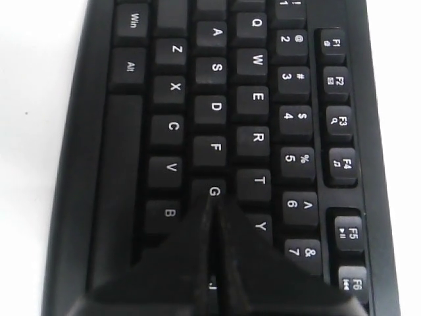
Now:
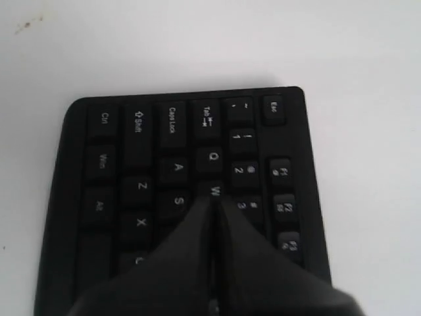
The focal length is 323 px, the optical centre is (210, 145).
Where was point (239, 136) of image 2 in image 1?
[286, 2]
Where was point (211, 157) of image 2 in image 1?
[254, 24]
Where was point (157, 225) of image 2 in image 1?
[191, 91]
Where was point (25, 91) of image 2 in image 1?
out of view
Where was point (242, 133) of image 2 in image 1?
[290, 0]
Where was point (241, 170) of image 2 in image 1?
[288, 39]
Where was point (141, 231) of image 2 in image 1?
[173, 95]
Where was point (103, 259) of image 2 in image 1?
[133, 119]
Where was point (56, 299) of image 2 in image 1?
[82, 158]
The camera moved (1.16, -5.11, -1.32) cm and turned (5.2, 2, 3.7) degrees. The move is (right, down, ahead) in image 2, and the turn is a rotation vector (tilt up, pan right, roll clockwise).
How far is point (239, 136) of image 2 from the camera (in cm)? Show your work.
In image 1: (286, 2)
Lens distortion: small
Without the rotation = (286, 2) rotated by (-5.2, -2, -3.7) degrees = (264, 33)
Parallax in y = 33 - 136 = -103 px
Pixels from centre = 33 - 145 = -112 px
Depth = (focal length · move down - pixels from centre · move ahead) / parallax = (323 · (-5.11) - (-112) · (-1.32)) / (-103) = (-1650.53 - 147.84) / (-103) = -1798.37 / (-103) = 17.5 cm
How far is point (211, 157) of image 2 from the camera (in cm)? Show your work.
In image 1: (254, 24)
Lens distortion: small
Without the rotation = (254, 24) rotated by (-5.2, -2, -3.7) degrees = (235, 55)
Parallax in y = 55 - 157 = -102 px
Pixels from centre = 55 - 145 = -90 px
Depth = (focal length · move down - pixels from centre · move ahead) / parallax = (323 · (-5.11) - (-90) · (-1.32)) / (-102) = (-1650.53 - 118.8) / (-102) = -1769.33 / (-102) = 17.3 cm
